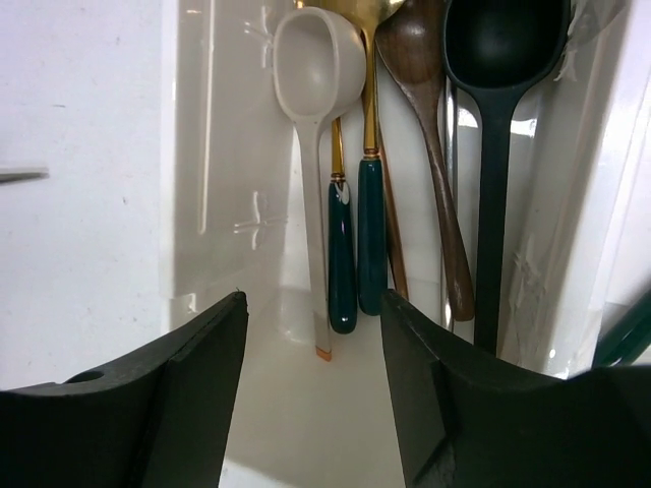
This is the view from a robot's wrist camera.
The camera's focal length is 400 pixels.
Reading this photo left to right like a line of text, which comes first, the white spoon at (315,122) or the brown wooden spoon at (427,122)?
the white spoon

Which of the white spoon at (315,122) or the brown wooden spoon at (427,122) could be slid left, as the camera sees it, without getting any closer to the other?
the white spoon

A puck slides from the black spoon at (498,61) horizontally toward the left border of the image. Will it go over the image's central vertical line?
yes

To nudge the black spoon at (498,61) with the gripper, which way should the gripper head, right or left, from the camera's view?
right

